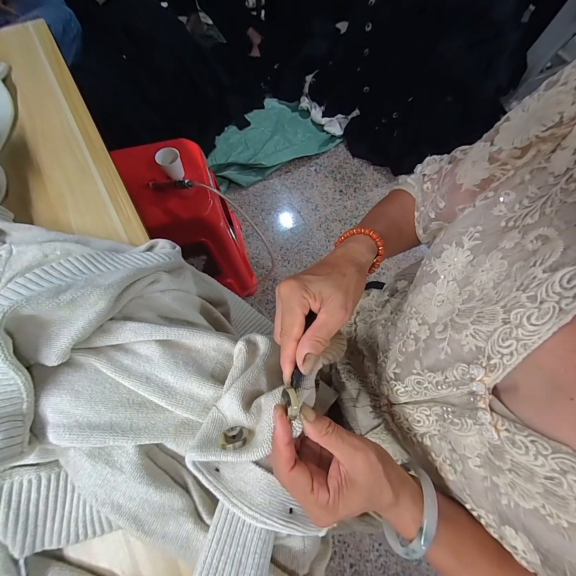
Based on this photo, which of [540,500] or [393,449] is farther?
[393,449]

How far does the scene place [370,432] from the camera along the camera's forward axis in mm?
362

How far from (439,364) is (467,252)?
107 mm

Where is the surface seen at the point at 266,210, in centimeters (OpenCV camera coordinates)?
(-10.7, -38.7, 127.9)

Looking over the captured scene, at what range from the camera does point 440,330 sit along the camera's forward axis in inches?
9.49

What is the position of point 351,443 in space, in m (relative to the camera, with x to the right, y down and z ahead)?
(0.051, 0.125, 0.205)

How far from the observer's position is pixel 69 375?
25.4 cm

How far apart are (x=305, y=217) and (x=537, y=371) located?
3.843 ft

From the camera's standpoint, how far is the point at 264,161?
1322mm

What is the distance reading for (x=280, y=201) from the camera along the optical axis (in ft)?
4.26

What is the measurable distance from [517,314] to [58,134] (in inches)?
27.69

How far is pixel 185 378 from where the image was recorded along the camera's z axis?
0.26 meters

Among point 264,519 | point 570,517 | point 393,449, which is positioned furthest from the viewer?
point 393,449

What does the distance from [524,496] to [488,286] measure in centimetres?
15.1

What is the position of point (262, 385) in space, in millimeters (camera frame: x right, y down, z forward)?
(-26, 101, 265)

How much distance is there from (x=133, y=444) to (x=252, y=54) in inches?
81.81

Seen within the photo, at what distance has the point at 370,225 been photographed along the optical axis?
319mm

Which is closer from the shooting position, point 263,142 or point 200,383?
point 200,383

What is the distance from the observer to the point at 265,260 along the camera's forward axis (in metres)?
1.18

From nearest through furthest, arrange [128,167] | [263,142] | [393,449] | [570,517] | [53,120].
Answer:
[570,517]
[393,449]
[53,120]
[128,167]
[263,142]

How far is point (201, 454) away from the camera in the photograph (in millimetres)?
223

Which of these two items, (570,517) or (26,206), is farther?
(26,206)

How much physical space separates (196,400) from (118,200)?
13.78 inches
